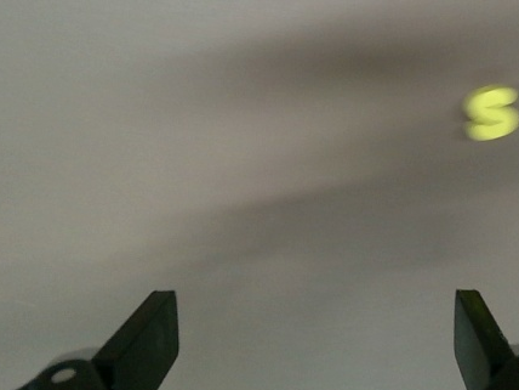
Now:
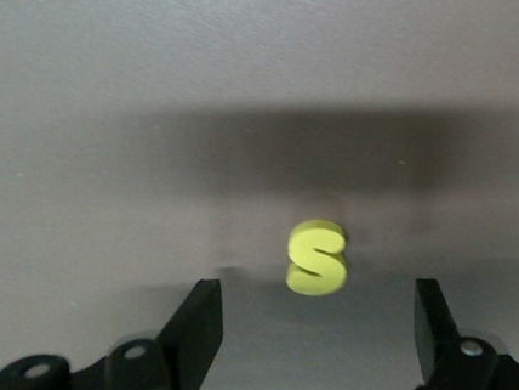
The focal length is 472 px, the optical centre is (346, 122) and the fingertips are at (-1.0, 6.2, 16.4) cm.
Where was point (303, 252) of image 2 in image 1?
[478, 110]
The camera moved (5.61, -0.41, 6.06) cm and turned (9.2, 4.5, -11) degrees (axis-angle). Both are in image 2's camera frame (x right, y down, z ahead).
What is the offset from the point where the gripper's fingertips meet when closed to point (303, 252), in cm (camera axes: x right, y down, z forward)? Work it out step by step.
Match in image 1: (478, 110)
Lens distortion: small
Without the rotation = (478, 110) rotated by (-9.2, -4.5, 11) degrees = (433, 207)
Parallax in x = 433 - 303 = 130 px
Pixels from centre = 433 - 346 = 87 px
Depth = (focal length × move right - pixels from centre × move ahead) / parallax = (472 × 5.61 - 87 × 6.06) / 130 = (2647.92 - 527.22) / 130 = 2120.7 / 130 = 16.3 cm
Right of the camera = (x - centre x) × depth / focal length = (303 - 346) × 16.3 / 472 = -1.5 cm
Down from the camera = (y - centre y) × depth / focal length = (252 - 122) × 16.3 / 472 = 4.5 cm
From the fingertips = (right, down, depth) - fingertips = (-1.5, 4.5, 16.3) - (-1.0, 6.2, 16.4) = (-0.5, -1.7, -0.1) cm
Would the fingertips close on that exact spot? maybe
